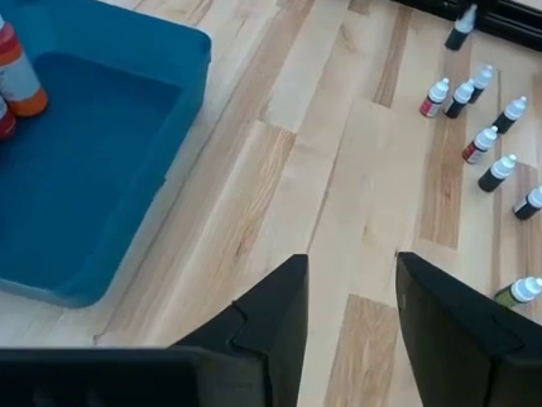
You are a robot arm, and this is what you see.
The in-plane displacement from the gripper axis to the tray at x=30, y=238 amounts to 0.231 metres to the left and 0.076 metres down.
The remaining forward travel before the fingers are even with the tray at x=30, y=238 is 0.184 metres.
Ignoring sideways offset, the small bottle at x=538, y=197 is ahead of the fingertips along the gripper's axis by 0.272 metres.
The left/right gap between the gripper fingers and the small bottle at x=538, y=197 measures 0.200 metres to the right.
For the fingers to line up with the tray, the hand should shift 0.231 metres to the left.
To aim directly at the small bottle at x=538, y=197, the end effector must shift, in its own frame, down.
